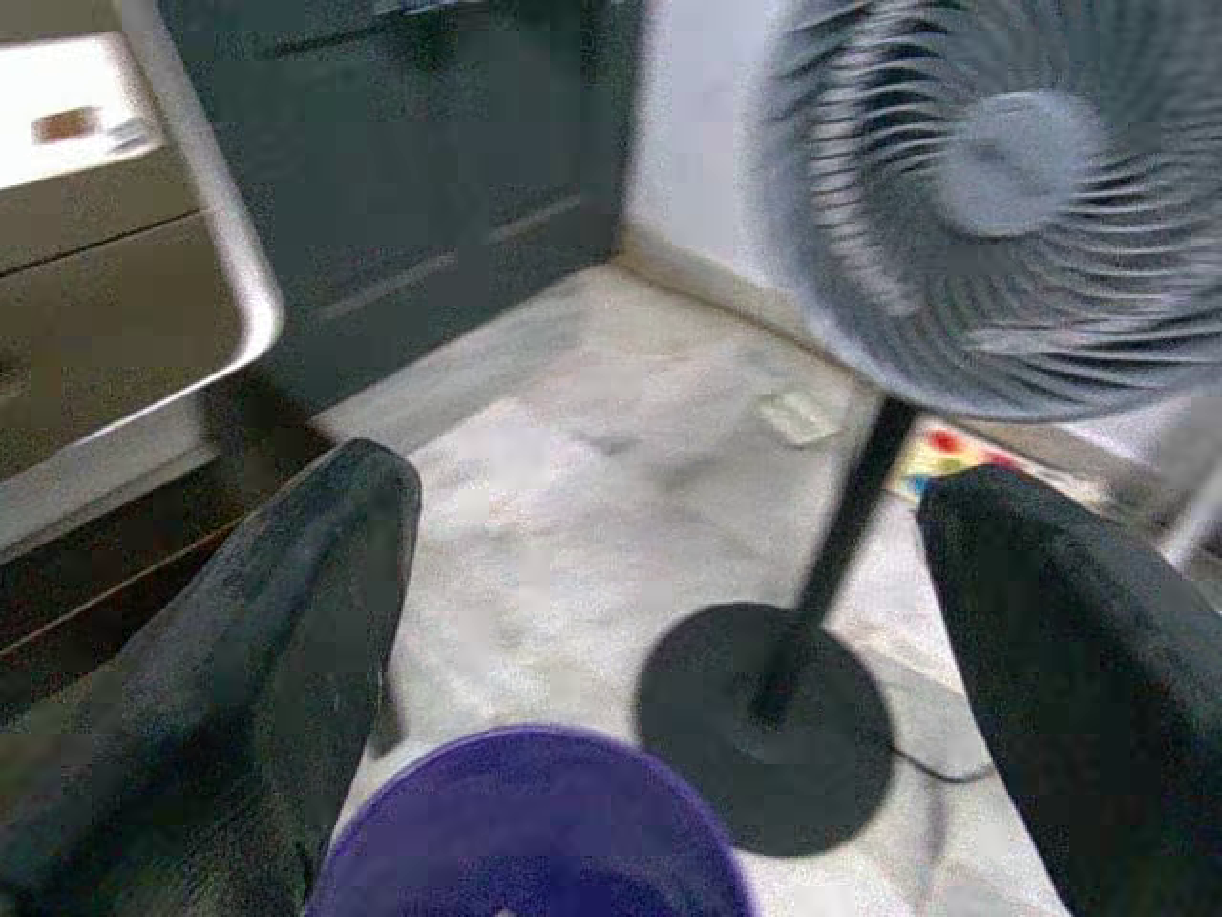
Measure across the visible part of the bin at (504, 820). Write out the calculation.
True span ~ 22.7 cm
Opposite edges: (352, 820), (715, 820)
Span in the image = 715 - 352 = 363 px
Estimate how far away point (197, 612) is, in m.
0.06
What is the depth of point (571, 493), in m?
1.08
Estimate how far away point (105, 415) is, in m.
0.40
